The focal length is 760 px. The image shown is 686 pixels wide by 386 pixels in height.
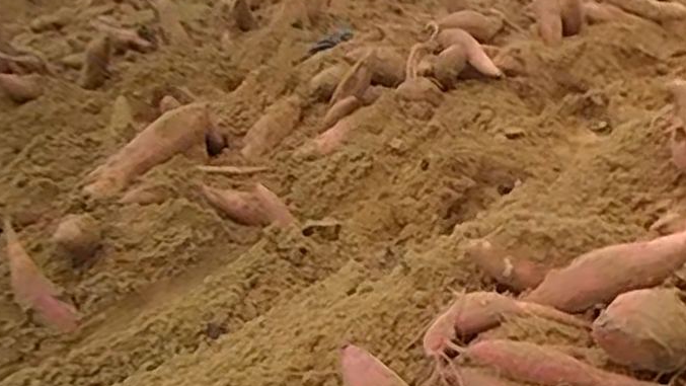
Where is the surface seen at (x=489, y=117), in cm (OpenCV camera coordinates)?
(31.1, -16.0, 159.6)

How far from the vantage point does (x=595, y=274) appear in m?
0.750

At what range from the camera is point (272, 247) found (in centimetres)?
113.1

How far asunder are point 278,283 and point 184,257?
0.176 metres

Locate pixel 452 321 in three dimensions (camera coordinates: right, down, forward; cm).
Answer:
(10.8, 12.7, 73.8)

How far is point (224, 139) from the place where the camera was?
1.567m

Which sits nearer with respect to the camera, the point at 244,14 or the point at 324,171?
the point at 324,171

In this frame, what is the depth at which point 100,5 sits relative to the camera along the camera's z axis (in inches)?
105.54

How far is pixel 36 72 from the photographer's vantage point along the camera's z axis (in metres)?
1.920

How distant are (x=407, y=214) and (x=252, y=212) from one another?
0.283 metres

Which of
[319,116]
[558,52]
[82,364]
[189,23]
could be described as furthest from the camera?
[189,23]

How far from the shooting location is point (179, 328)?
3.326 feet

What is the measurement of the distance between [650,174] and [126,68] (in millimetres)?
1505

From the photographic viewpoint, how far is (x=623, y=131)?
43.90 inches

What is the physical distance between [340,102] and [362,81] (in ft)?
0.250

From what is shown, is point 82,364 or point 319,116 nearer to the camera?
point 82,364

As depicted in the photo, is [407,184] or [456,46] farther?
[456,46]

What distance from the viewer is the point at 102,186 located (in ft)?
4.239

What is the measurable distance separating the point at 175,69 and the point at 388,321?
1539mm

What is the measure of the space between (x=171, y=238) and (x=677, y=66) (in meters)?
1.406

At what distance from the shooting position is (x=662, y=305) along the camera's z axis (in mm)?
668

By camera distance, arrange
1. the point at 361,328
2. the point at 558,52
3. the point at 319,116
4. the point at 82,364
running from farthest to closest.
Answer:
the point at 558,52, the point at 319,116, the point at 82,364, the point at 361,328

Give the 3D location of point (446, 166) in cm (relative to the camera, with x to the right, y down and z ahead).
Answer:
(17.1, -4.4, 125.2)
